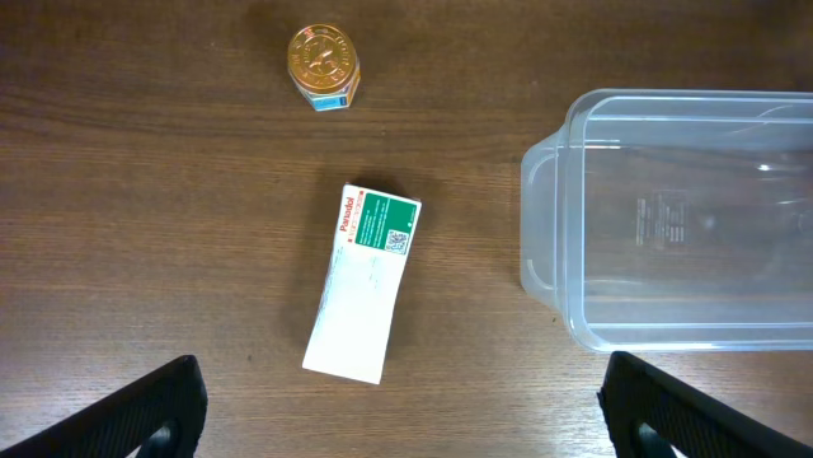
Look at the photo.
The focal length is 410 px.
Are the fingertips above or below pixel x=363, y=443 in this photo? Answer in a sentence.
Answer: The fingertips appear above pixel x=363, y=443 in the photo.
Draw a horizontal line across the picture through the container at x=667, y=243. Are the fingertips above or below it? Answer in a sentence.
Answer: The fingertips appear below the container at x=667, y=243 in the picture.
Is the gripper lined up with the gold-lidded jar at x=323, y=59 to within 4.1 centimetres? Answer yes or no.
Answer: no
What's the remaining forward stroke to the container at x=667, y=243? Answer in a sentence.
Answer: It's 20.5 centimetres.
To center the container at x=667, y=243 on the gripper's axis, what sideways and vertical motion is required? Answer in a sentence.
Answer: It's 19.7 centimetres right and 7.4 centimetres down.
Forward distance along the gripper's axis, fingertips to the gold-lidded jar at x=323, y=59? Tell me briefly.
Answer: Looks like 18.7 centimetres.
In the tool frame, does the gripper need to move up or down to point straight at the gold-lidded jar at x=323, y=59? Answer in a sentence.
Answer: It's up.
